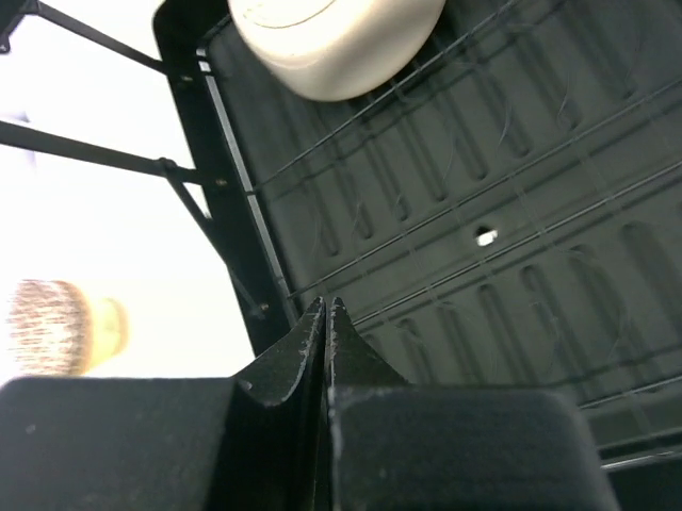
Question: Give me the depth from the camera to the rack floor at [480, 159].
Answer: The rack floor at [480, 159] is at a depth of 27.1 cm.

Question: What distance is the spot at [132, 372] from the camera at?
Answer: By my estimate, the spot at [132, 372] is 47.8 cm from the camera.

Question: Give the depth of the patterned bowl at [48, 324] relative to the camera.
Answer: The patterned bowl at [48, 324] is at a depth of 41.5 cm.

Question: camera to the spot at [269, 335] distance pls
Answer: The spot at [269, 335] is at a depth of 26.9 cm.

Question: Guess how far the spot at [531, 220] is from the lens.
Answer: The distance between the lens and the spot at [531, 220] is 25.5 cm.

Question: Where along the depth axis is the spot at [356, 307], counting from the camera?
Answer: In camera coordinates, the spot at [356, 307] has a depth of 30.5 cm.

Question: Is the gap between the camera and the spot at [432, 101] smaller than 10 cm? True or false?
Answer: False.

